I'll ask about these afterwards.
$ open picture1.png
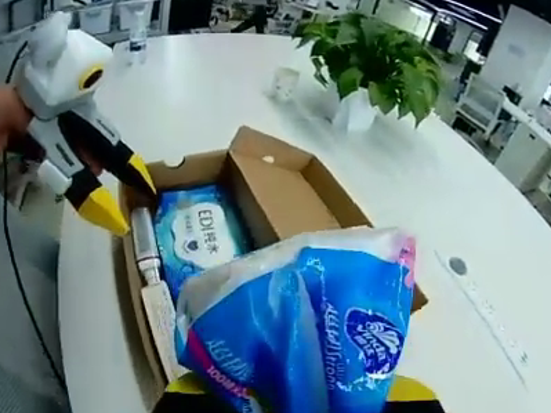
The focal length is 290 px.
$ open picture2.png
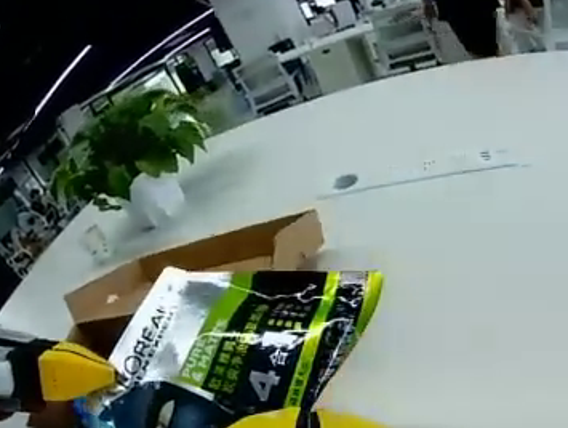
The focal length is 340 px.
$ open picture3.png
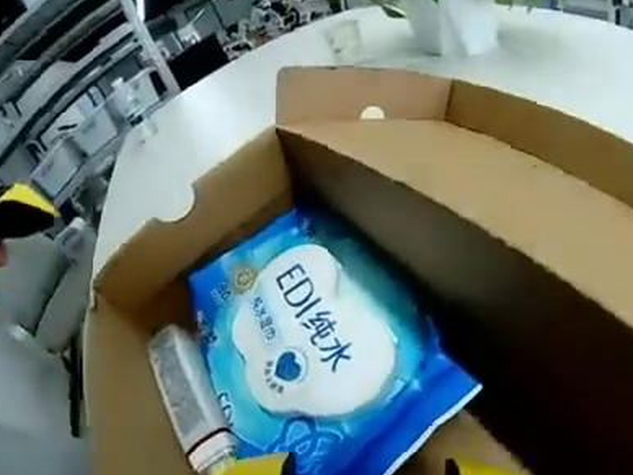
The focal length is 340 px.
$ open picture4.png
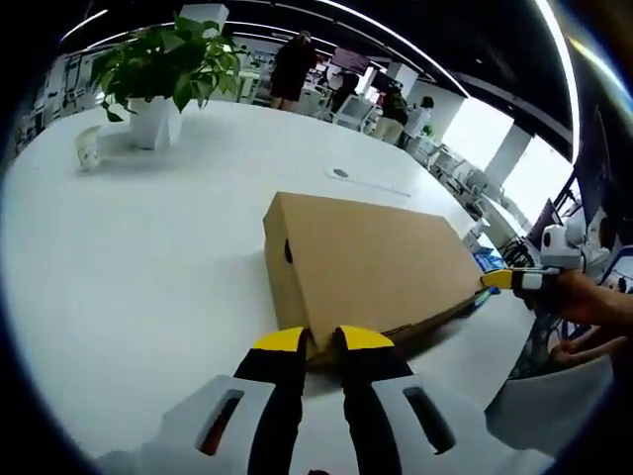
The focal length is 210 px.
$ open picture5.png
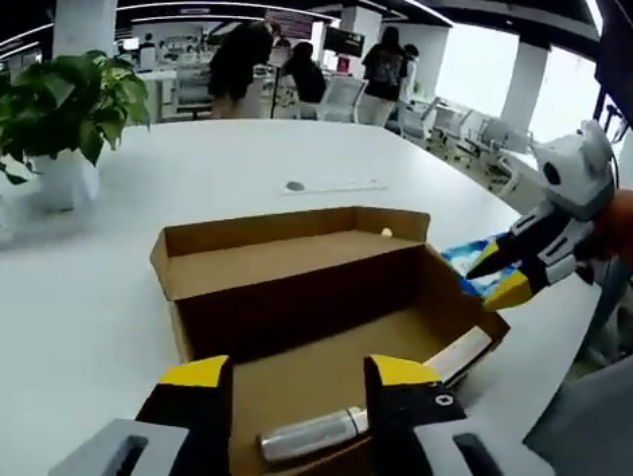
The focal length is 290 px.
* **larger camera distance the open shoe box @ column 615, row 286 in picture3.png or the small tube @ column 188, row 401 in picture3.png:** The small tube.
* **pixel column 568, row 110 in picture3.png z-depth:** 10.7 inches.
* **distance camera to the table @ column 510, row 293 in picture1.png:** 16.0 inches.
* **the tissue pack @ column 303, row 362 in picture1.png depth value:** 2.6 inches.
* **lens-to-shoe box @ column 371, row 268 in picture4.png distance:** 6.3 inches.
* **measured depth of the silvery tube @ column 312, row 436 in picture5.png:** 7.4 inches.
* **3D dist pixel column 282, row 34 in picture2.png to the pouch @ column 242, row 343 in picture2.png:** 223.1 inches.
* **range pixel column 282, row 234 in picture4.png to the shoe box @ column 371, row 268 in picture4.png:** 3.0 inches.
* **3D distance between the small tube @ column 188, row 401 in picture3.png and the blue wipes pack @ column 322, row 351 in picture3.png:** 3.1 inches.
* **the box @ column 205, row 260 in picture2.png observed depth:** 17.8 inches.
